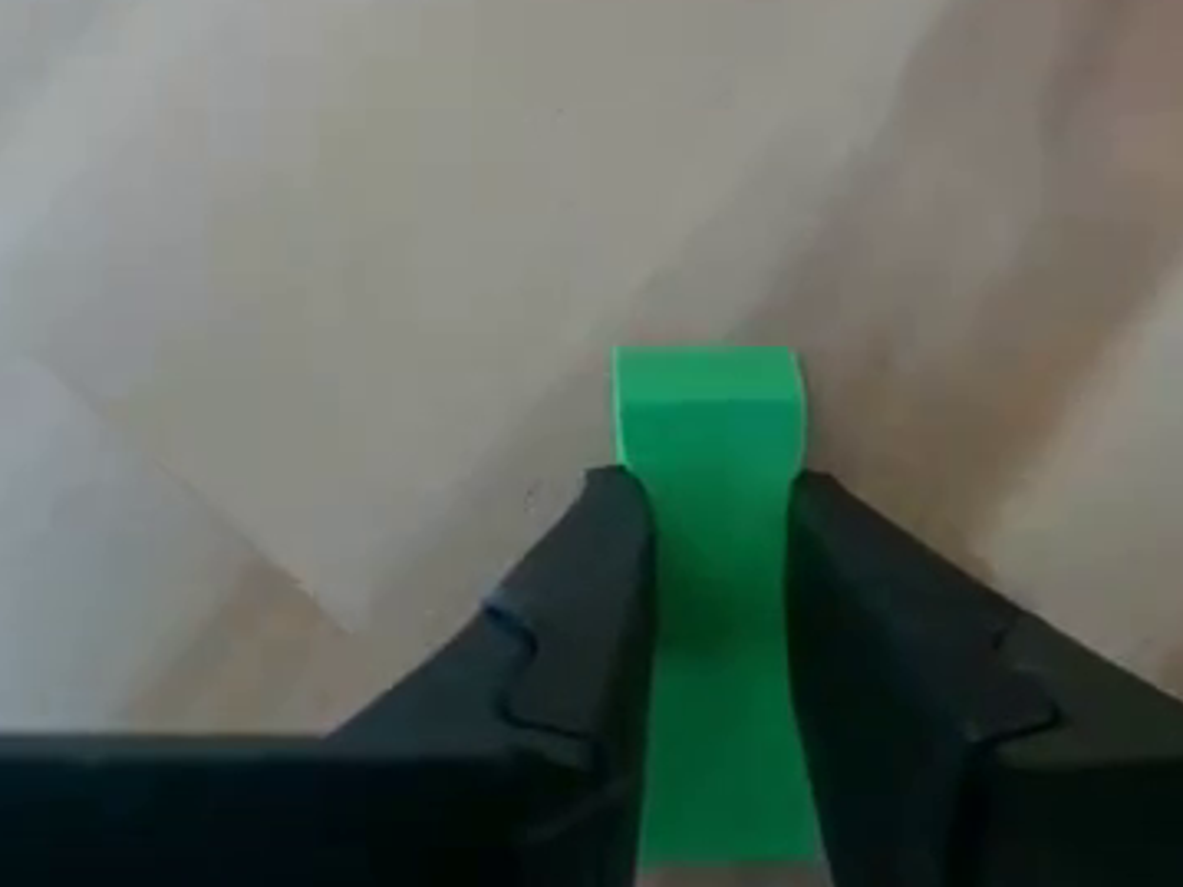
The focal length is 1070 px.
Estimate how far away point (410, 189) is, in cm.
11.0
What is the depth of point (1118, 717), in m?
0.06
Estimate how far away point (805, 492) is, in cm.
10.0
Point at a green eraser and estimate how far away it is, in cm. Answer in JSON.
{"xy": [706, 400], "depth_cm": 9.9}
